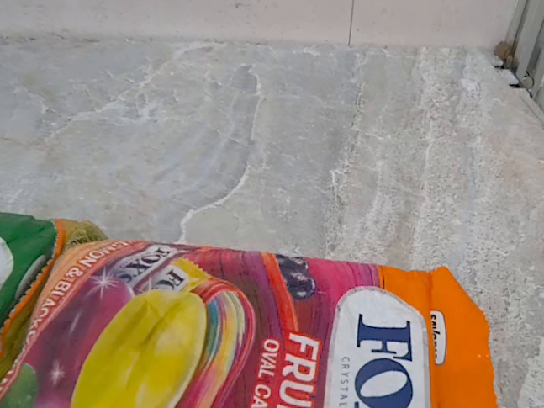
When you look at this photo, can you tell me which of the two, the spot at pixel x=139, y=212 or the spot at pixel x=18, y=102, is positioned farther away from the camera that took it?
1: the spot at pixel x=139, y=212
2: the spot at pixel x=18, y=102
2: the spot at pixel x=18, y=102
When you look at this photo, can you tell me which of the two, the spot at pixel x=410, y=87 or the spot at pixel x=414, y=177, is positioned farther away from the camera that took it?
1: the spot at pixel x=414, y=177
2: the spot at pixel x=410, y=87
2: the spot at pixel x=410, y=87
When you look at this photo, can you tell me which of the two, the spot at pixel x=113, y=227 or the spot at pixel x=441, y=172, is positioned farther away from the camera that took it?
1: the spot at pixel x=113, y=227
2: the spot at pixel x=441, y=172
2: the spot at pixel x=441, y=172
